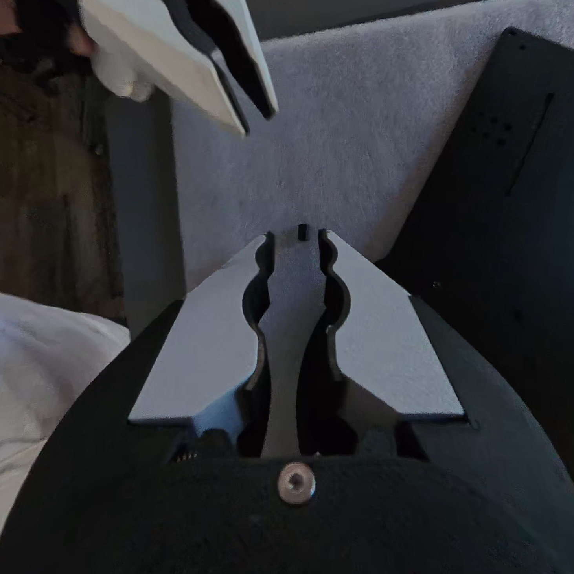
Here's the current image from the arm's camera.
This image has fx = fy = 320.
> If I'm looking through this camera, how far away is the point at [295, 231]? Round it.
The point at [295, 231] sits about 7 inches away.
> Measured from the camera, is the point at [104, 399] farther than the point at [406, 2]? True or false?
false
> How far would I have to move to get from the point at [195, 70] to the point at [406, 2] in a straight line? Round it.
~28 inches
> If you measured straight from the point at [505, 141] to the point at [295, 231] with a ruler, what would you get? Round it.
approx 5 inches
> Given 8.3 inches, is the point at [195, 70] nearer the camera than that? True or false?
true
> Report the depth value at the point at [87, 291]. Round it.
It's 52 inches away.
